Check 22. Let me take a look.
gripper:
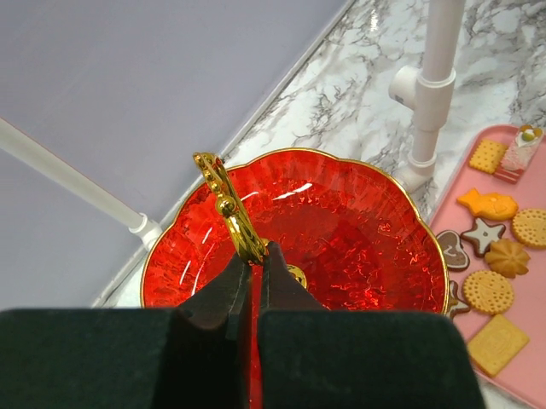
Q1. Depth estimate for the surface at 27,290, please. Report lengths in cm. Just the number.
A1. 44

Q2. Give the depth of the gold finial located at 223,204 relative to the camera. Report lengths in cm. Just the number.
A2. 12

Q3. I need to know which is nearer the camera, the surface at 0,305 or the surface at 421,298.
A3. surface at 421,298

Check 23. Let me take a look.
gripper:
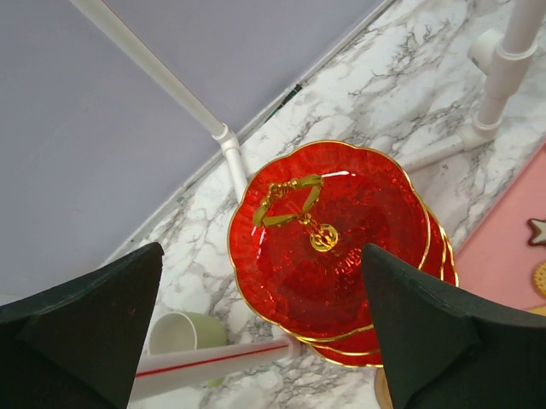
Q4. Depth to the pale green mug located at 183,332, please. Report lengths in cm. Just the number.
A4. 49

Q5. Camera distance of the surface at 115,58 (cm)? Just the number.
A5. 43

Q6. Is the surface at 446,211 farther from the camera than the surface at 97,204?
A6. No.

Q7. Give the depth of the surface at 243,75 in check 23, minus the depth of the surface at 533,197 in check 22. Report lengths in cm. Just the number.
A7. 17

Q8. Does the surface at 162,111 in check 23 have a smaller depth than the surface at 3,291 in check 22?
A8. No.

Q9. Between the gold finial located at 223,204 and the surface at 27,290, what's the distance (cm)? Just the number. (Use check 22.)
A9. 46

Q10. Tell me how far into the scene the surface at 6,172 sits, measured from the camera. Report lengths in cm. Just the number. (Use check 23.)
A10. 45

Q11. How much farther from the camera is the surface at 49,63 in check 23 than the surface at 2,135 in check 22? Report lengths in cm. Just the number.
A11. 7

